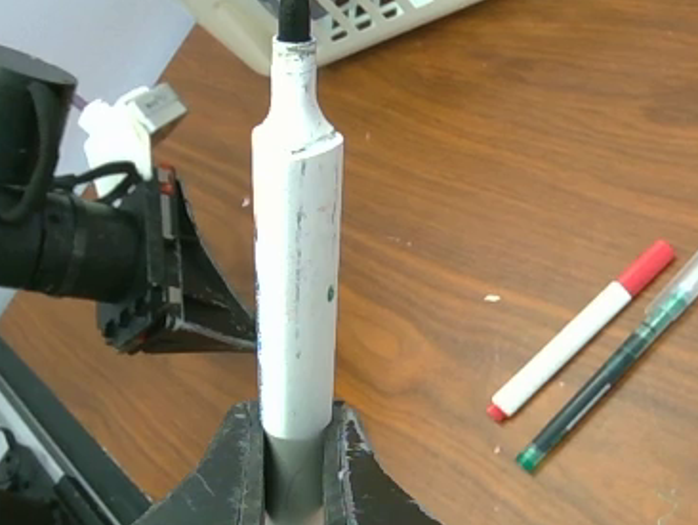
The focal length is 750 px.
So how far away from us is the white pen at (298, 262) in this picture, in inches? Approximately 4.3 inches.
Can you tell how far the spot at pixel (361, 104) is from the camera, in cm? 56.8 centimetres.
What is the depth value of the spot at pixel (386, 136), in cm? About 53.8 centimetres from the camera.
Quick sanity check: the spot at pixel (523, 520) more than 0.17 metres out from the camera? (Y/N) Y
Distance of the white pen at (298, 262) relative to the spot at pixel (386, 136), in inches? I get 17.3 inches.
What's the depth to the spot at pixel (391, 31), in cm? 55.8 centimetres, roughly.
